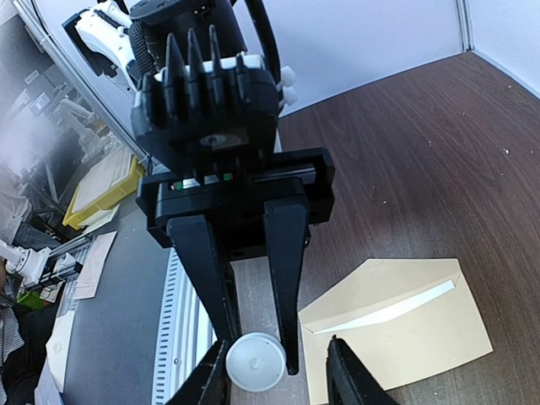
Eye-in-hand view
> What's the left-right separation from the fingertips to the white cap @ (254,363)?
left: 0.7 cm
> please estimate depth for the white cap @ (254,363)
7.6 cm
